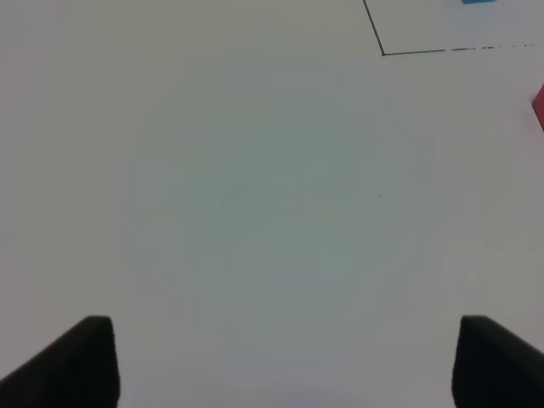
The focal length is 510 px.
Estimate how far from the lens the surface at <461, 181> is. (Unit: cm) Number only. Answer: 41.4
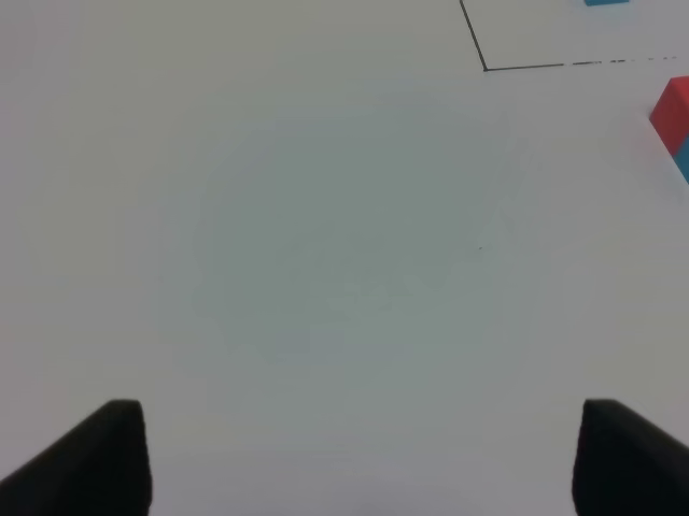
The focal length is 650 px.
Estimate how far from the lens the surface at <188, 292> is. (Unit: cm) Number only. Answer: 37.6
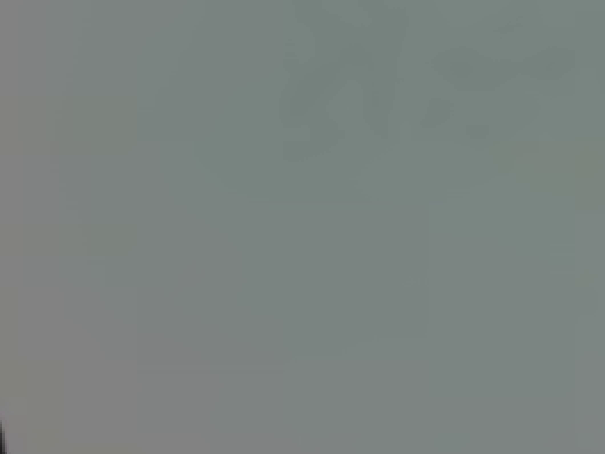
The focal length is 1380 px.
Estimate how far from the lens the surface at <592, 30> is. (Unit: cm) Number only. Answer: 40.4
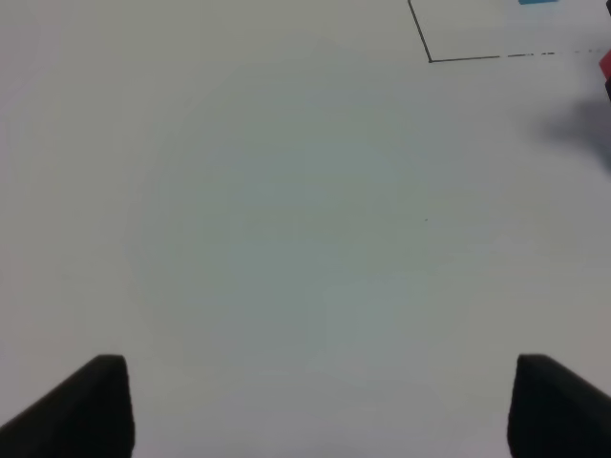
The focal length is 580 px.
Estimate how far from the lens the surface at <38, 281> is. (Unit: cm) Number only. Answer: 36.2
